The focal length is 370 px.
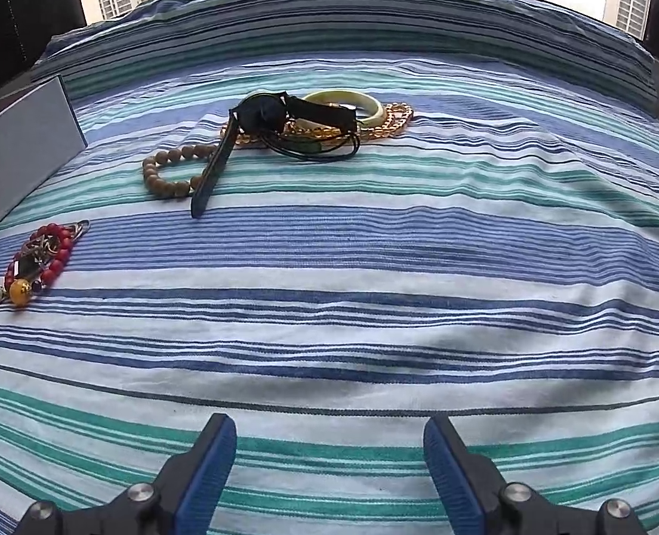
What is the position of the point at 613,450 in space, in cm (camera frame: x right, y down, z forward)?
(12.1, 7.2, 10.6)

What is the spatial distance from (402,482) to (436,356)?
56 mm

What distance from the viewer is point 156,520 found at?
0.202 ft

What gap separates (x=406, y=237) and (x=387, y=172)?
71mm

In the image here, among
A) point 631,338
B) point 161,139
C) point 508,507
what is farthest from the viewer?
point 161,139

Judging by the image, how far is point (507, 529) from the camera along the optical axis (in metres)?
0.059

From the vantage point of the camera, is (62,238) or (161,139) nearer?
(62,238)

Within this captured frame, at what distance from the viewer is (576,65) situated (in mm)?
468

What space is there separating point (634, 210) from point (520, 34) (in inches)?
16.96

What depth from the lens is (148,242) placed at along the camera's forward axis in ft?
0.700

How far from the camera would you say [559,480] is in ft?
0.338

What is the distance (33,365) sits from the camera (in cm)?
15.3

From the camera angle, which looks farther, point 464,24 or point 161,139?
point 464,24

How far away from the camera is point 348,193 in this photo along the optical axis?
0.232 meters

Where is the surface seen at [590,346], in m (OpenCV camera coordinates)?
(0.126, 0.034, 0.142)

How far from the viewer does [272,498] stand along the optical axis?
0.110 meters

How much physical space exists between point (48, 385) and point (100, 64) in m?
0.645

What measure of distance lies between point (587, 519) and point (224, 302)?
0.171m

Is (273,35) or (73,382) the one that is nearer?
(73,382)

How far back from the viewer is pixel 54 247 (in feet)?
0.727

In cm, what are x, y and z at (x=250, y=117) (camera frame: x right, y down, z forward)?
(-6.5, -12.7, 28.4)

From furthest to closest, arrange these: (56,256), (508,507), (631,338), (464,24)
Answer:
(464,24) → (56,256) → (631,338) → (508,507)

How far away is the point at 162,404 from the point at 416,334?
0.115 metres
